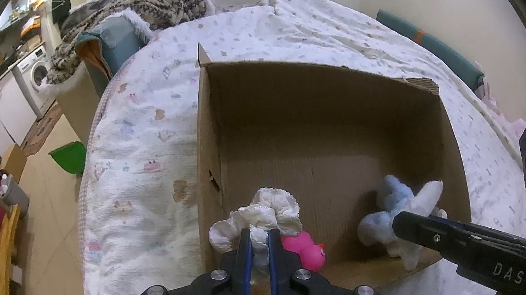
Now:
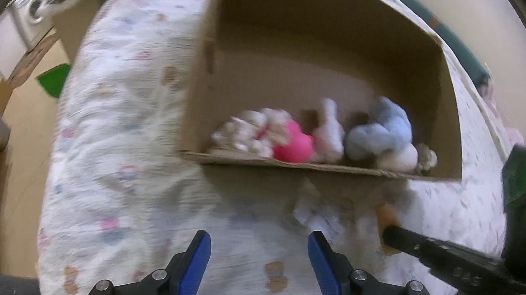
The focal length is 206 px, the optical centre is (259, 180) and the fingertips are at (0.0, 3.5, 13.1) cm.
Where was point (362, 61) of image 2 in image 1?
[363, 133]
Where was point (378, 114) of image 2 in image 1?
[385, 199]
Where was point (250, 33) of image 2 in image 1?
[248, 135]
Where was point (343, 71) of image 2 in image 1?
[346, 153]
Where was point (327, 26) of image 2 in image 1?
[322, 110]
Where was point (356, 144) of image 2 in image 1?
[366, 235]
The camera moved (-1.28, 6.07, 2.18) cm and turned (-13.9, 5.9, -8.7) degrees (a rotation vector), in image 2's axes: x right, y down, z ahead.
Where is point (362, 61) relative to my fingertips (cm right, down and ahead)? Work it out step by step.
In image 1: (363, 133)
Lens distortion: too large to triangulate
Depth: about 22.6 cm
Right of the camera: about 14.4 cm
Down from the camera: about -16.6 cm
From the fingertips = (right, down, depth) - fingertips = (14.4, -16.6, 22.6) - (0.0, 3.5, 13.1) = (14.4, -20.1, 9.5) cm
Would the fingertips close on that exact spot? no
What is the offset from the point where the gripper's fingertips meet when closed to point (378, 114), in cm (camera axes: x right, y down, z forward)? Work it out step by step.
In image 1: (385, 199)
Lens distortion: too large to triangulate
Depth: about 18.8 cm
Right of the camera: about 13.0 cm
Down from the camera: about -7.2 cm
From the fingertips = (right, down, depth) - fingertips = (13.0, -7.2, 18.8) - (0.0, 3.5, 13.1) = (13.0, -10.7, 5.7) cm
Would the fingertips close on that exact spot? no
